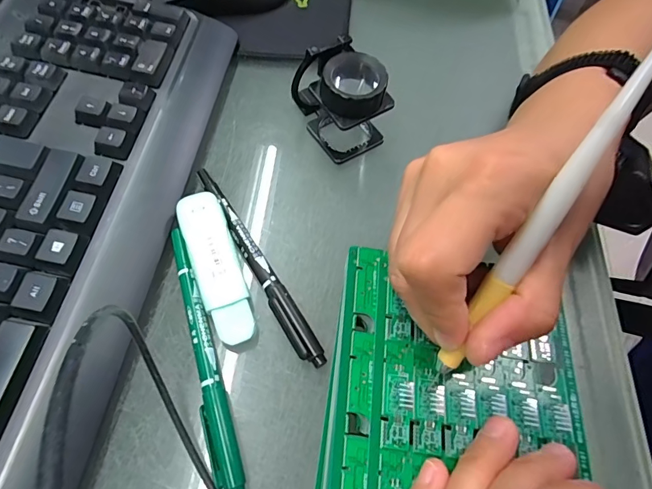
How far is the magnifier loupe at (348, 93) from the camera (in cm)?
26.5
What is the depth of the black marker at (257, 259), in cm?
23.4
